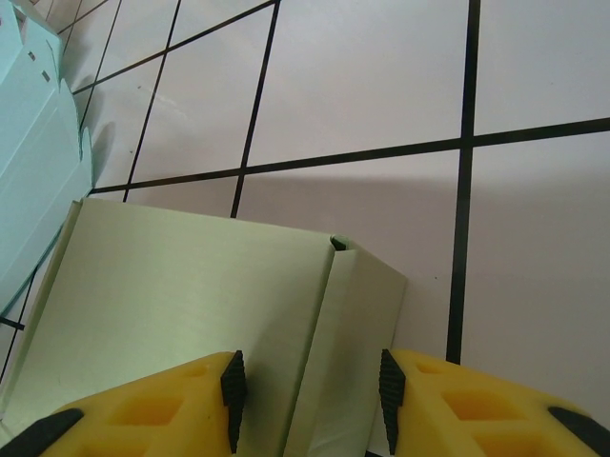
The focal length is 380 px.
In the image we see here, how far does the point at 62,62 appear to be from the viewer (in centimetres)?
37.7

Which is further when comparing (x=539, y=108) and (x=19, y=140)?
(x=19, y=140)

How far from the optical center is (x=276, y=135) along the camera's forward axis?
0.17 metres

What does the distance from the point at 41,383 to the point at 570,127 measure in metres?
0.21

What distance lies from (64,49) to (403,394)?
469 mm

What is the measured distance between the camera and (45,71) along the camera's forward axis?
38.5cm

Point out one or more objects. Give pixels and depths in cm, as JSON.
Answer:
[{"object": "blue sheet", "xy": [38, 134], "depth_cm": 35.8}, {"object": "box", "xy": [191, 304], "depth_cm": 11.3}]

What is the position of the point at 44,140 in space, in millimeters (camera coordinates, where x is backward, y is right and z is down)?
(-346, -242, -86)

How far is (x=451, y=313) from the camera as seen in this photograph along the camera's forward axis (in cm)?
10.9

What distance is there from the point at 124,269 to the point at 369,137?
0.340 feet

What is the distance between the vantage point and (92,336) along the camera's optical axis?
0.453ft

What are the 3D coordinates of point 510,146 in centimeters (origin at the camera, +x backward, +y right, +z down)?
(-11.3, 6.2, -2.6)

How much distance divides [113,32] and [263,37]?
20.2 cm

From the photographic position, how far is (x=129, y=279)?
134 millimetres

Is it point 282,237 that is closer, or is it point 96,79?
point 282,237

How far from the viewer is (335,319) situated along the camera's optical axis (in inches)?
3.37

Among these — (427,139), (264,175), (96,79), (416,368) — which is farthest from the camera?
(96,79)

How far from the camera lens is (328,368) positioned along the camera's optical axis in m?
0.08
